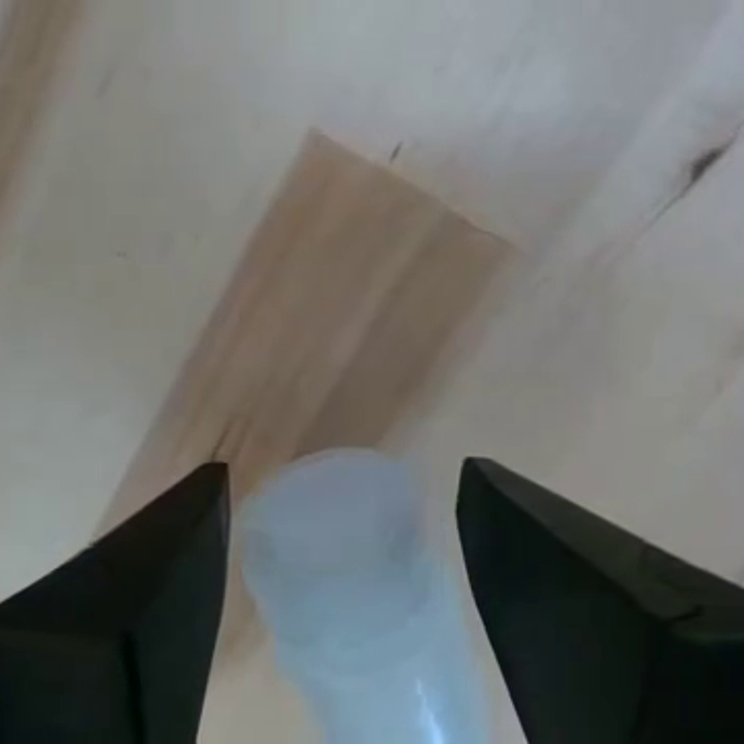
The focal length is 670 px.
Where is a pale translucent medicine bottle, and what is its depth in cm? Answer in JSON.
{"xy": [335, 563], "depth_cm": 11.6}
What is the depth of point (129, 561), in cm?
7.1
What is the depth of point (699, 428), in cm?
12.8
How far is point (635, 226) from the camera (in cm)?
10.7
